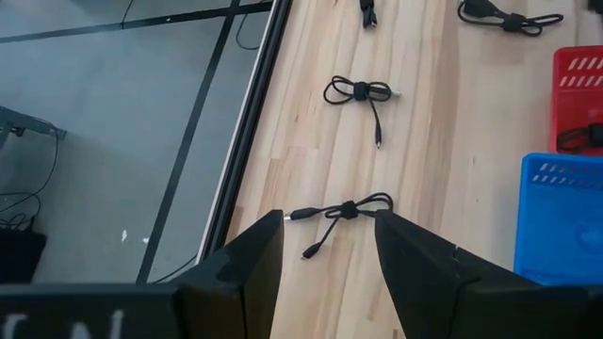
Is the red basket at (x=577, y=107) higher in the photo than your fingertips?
yes
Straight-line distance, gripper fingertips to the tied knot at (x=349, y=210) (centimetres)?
26.2 centimetres
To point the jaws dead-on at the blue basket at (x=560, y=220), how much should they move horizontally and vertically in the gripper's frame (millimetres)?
239 millimetres right, 89 millimetres down
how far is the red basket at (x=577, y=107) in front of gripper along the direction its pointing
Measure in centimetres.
22.7 centimetres
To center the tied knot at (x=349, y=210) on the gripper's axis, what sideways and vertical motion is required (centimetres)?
4.3 centimetres right, 11.2 centimetres down
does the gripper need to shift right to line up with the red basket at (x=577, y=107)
yes
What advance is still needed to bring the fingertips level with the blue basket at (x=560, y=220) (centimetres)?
16.5 centimetres
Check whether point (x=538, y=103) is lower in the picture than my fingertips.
no
